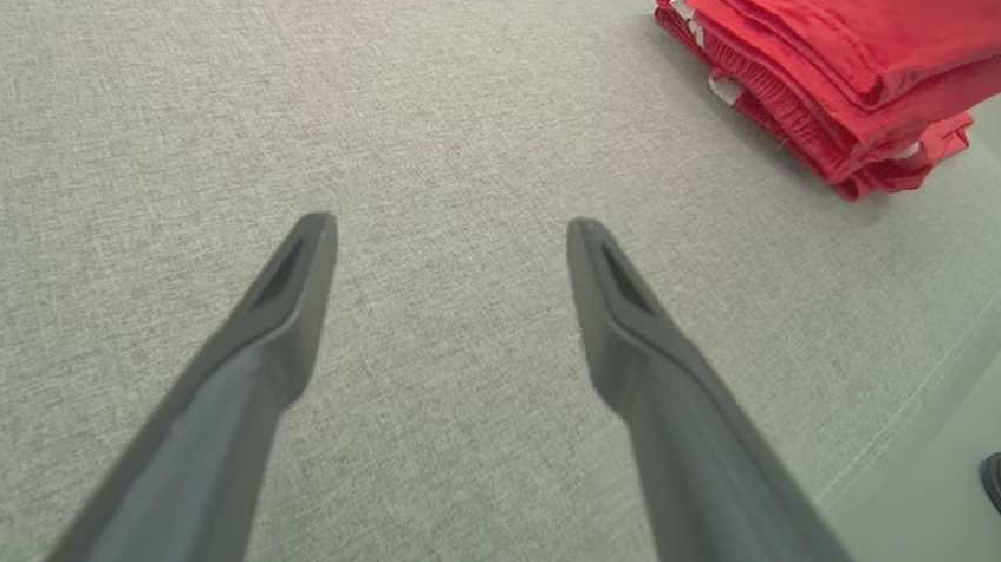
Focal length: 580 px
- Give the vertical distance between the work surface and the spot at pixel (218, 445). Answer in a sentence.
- Its height is 84 millimeters.
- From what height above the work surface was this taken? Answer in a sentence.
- It's 154 millimeters up.
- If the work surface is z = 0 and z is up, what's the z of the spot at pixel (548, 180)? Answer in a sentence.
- It's 0 millimeters up.
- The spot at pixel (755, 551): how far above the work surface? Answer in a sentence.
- It's 102 millimeters up.
